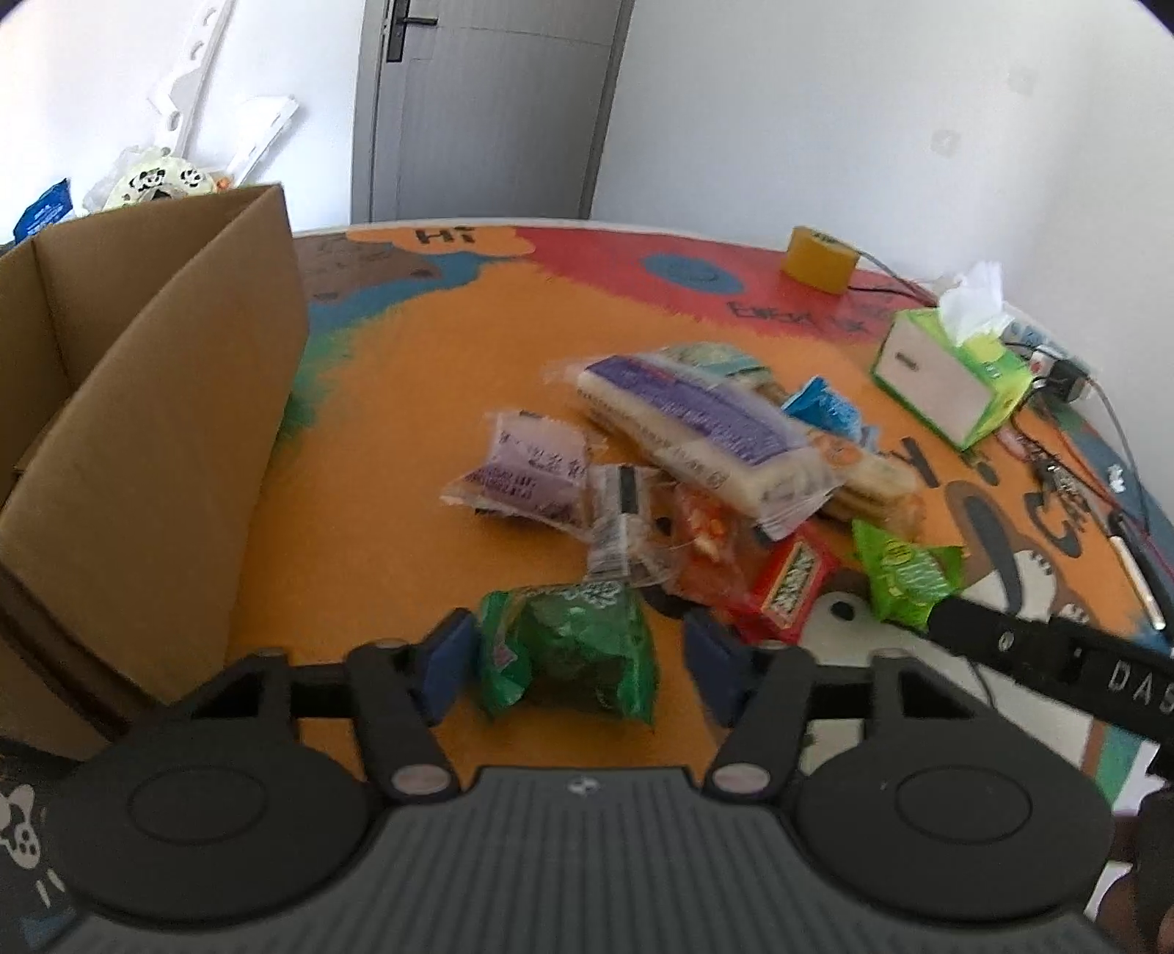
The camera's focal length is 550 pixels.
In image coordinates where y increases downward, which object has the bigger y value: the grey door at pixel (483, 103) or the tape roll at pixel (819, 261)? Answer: the tape roll
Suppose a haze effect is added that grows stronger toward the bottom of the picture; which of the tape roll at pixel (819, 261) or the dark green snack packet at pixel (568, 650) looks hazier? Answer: the dark green snack packet
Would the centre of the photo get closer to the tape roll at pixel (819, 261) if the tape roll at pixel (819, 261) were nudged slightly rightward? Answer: no
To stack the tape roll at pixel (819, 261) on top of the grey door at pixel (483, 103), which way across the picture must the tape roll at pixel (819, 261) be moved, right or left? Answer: left
